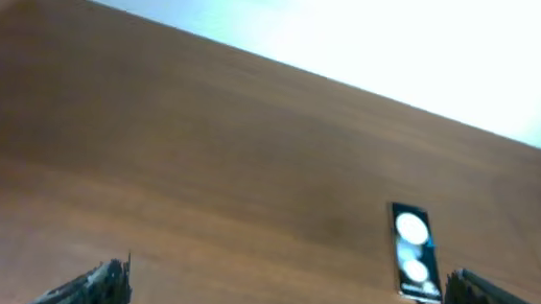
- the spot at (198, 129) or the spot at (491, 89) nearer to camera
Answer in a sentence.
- The spot at (198, 129) is nearer the lens.
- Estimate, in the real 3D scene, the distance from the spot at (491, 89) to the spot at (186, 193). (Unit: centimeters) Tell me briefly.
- 67.7 centimetres or so.
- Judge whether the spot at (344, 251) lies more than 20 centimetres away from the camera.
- yes
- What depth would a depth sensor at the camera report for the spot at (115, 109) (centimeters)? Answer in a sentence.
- I'd say 58.3 centimetres.
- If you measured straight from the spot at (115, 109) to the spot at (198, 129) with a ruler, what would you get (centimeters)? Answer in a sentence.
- It's about 13.8 centimetres.
